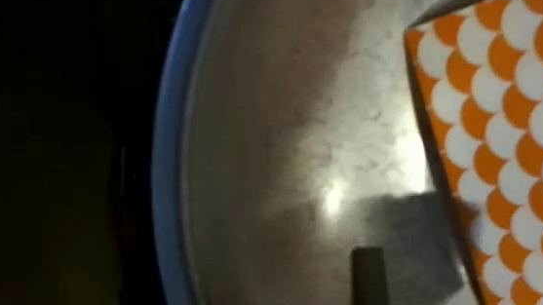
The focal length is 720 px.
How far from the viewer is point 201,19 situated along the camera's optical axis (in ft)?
0.498

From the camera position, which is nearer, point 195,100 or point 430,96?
point 195,100

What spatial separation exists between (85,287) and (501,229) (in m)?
0.161

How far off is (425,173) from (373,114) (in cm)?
2.4

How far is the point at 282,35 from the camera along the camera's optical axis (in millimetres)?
174

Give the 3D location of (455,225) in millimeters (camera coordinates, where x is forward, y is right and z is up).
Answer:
(204, 54, -21)

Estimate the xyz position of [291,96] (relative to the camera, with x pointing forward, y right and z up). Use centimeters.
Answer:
(18.2, 0.5, 1.4)

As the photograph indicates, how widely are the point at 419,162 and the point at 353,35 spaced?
0.043 meters

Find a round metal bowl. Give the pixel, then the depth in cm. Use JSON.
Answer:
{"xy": [182, 154], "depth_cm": 15.2}

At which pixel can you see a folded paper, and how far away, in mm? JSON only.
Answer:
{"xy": [523, 124], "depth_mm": 185}

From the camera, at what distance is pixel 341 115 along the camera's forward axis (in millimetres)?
196

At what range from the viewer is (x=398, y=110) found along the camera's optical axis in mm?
206

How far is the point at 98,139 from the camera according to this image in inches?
11.21

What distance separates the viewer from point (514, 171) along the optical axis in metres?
0.189

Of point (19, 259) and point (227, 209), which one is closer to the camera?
point (227, 209)

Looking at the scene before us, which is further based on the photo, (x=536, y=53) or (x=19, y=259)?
(x=19, y=259)

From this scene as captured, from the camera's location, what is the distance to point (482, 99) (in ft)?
0.622

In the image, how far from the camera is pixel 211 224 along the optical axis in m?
0.160
